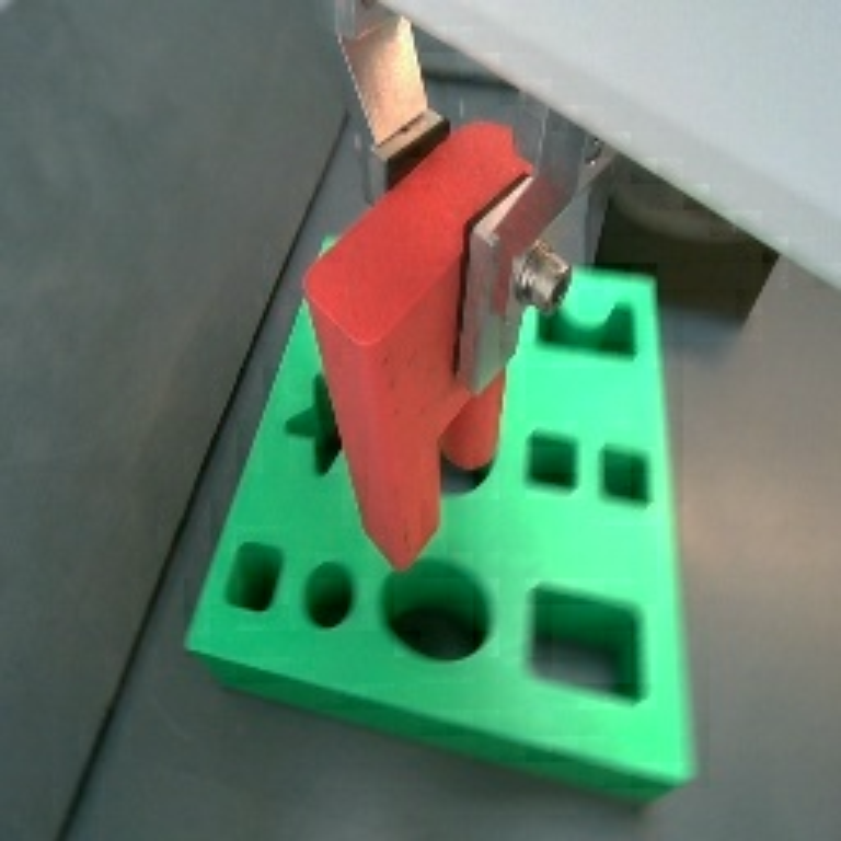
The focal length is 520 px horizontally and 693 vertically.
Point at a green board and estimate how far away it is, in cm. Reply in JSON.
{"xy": [540, 629], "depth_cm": 28.2}
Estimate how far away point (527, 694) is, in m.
0.231
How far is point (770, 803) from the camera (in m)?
0.251
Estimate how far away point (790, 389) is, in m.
0.360
